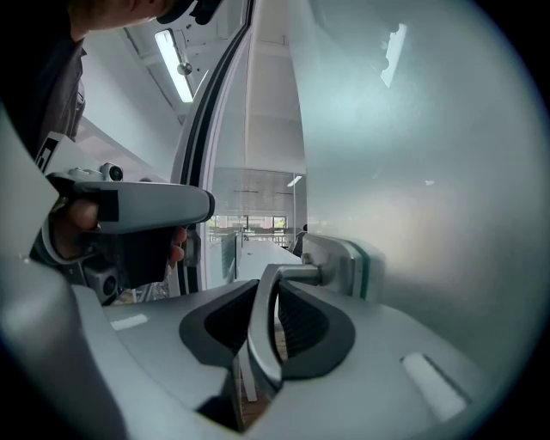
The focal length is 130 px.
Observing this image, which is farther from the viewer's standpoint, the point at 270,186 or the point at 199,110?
the point at 270,186

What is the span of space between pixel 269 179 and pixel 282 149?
87.6 cm

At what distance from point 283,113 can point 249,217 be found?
2.728 meters

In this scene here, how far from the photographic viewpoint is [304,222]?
10.982ft

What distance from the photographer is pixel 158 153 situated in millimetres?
2217

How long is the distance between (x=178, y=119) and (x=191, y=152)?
3914 millimetres

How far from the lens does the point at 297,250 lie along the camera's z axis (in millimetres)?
2710

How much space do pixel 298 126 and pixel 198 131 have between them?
3.854 metres

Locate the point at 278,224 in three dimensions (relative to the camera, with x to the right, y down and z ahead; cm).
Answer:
(14.4, 17.3, 330.6)

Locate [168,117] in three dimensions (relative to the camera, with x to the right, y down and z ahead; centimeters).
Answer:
(-244.9, -238.7, 209.5)

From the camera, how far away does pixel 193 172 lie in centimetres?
26.6

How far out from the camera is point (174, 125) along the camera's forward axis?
238.0cm

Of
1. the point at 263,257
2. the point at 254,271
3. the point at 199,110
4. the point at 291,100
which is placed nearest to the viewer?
the point at 199,110

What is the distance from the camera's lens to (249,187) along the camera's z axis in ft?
10.315

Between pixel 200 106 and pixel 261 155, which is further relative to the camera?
pixel 261 155

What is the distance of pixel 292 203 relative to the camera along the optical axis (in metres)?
3.307

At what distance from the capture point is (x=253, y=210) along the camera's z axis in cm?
321.0
